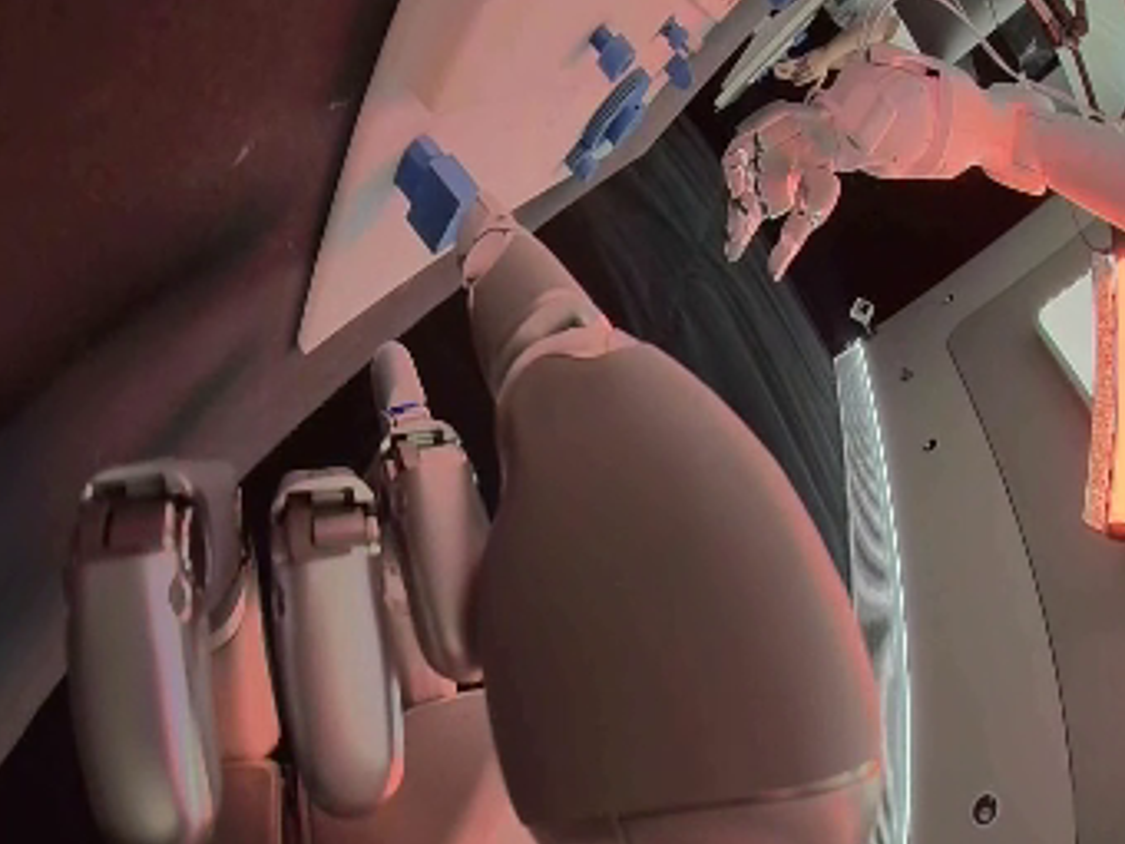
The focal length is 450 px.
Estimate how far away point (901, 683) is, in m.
1.182
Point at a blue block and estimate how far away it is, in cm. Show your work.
Location: (438, 193)
Opposite edges: (408, 217), (459, 165)
Span in the image = sqrt((459 - 408)**2 + (217 - 165)**2) = 73 px
Actual span ~ 2.2 cm
Distance = focal length * actual span / span in the image = 450 * 2.2 / 73 = 13.6 cm
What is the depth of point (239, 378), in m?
0.155
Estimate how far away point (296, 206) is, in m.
0.112
